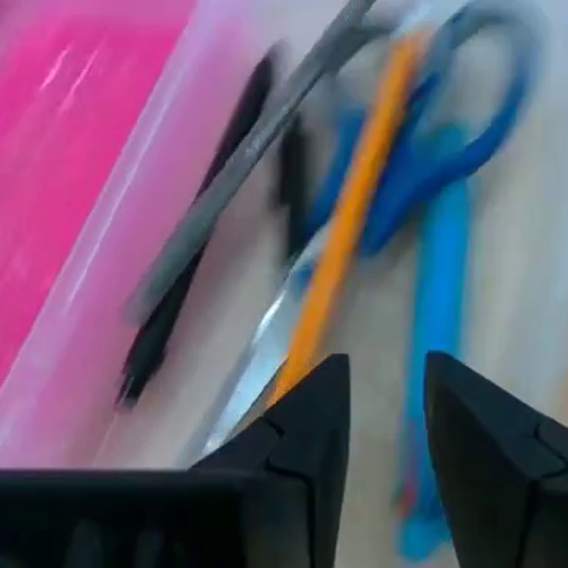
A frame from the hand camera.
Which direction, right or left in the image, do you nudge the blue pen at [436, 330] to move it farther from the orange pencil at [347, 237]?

right

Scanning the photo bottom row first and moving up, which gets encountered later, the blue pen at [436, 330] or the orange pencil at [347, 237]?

the orange pencil

